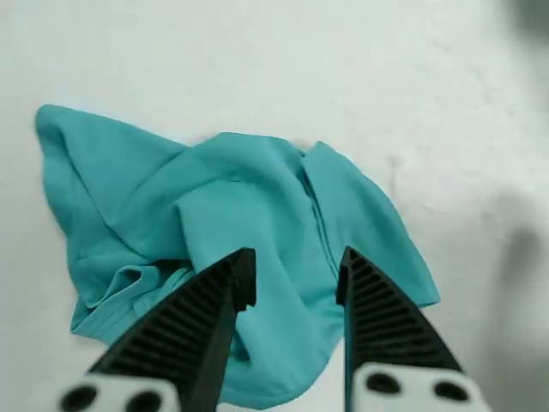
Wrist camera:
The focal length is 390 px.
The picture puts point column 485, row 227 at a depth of 0.272 m.
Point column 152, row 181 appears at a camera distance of 0.277 m.
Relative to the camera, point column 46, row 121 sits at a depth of 0.293 m.
